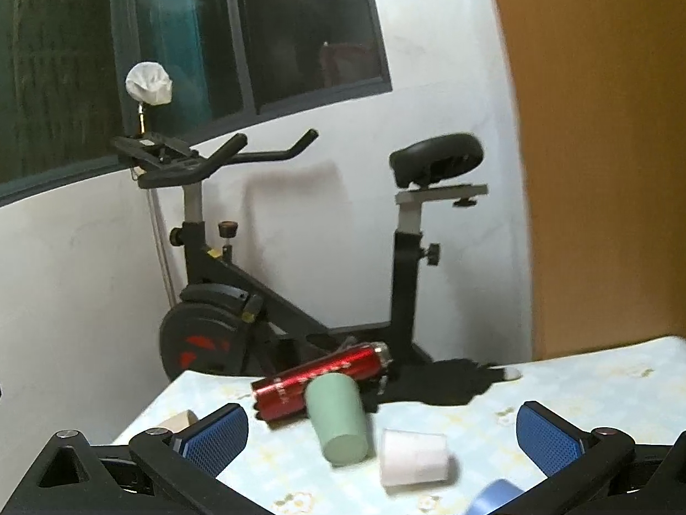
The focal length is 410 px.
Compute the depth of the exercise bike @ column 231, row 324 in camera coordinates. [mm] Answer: About 1030 millimetres.
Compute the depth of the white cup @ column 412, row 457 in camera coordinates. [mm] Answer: About 377 millimetres.
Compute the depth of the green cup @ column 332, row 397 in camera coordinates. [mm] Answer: About 474 millimetres.
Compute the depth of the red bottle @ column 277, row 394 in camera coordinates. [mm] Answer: About 516 millimetres.
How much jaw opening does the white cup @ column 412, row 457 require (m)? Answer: 0.068 metres, roughly.
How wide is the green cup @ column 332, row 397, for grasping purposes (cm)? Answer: I'd put it at 6.2 centimetres.
